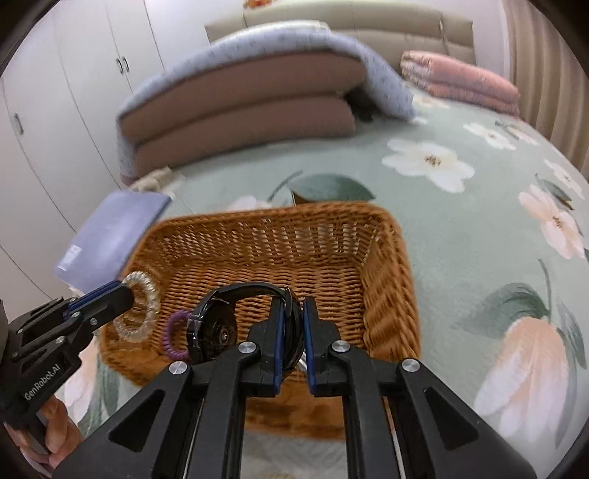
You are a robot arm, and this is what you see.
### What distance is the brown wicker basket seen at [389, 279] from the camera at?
Approximately 15.9 centimetres

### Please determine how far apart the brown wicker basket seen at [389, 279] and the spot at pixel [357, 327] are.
Approximately 5.3 centimetres

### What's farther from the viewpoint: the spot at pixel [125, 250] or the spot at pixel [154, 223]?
The spot at pixel [154, 223]

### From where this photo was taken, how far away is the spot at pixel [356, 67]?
Approximately 35.8 centimetres

